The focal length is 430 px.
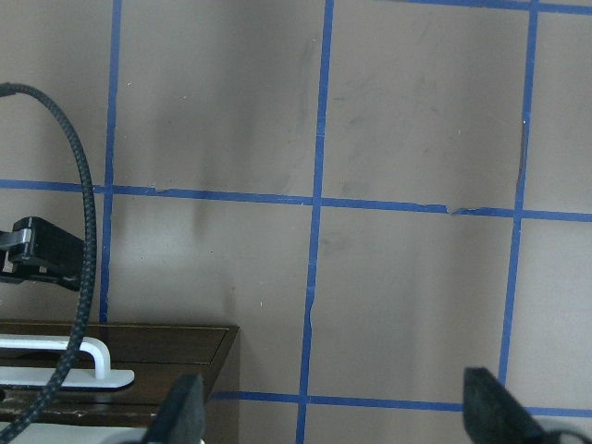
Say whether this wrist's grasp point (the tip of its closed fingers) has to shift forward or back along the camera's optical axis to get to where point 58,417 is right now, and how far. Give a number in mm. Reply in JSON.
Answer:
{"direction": "forward", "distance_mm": 165}

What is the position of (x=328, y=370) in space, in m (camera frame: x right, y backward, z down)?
(0.037, -0.520, 0.179)

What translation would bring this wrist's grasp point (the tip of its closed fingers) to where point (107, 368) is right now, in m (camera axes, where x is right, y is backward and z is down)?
(-0.177, -0.213, 0.070)

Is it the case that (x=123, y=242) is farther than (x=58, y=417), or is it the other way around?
(x=123, y=242)

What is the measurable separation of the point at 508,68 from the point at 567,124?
96mm

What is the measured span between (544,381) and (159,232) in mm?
498

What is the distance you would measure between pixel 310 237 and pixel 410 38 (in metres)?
0.26

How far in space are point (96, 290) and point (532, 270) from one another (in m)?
0.52

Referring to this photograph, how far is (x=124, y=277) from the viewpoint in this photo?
51.3 cm

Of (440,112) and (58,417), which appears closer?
(58,417)

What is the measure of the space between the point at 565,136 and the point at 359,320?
327 millimetres

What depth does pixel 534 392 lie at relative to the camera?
52.1cm

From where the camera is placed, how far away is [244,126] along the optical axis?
50.3 cm

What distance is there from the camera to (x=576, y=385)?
1.709ft

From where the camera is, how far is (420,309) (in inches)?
20.32

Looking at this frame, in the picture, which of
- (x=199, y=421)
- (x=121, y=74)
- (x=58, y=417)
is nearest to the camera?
(x=199, y=421)

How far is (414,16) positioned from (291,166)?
0.23 metres

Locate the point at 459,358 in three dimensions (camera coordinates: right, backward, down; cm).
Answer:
(19.5, -51.9, 16.5)

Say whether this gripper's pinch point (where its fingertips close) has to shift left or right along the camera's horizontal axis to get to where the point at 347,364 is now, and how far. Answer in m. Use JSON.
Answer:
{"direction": "right", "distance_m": 0.048}

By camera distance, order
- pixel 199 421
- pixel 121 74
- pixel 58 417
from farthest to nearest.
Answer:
1. pixel 121 74
2. pixel 58 417
3. pixel 199 421

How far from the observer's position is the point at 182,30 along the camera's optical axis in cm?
49.7

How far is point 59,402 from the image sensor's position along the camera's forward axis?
0.34m

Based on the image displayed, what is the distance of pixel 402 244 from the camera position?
512 millimetres

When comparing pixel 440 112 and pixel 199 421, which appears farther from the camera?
pixel 440 112

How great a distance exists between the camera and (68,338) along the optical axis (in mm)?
393

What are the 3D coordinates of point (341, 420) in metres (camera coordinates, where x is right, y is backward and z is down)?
(0.053, -0.523, 0.241)

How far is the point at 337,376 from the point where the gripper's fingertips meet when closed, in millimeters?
384
